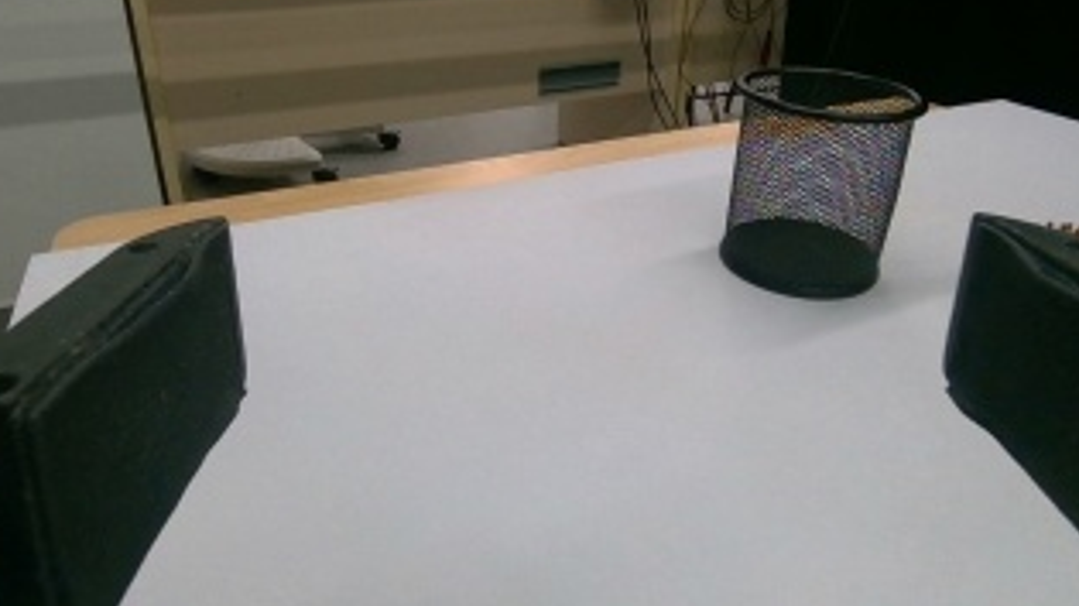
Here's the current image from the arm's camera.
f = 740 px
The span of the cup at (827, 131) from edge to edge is 3.0 in.
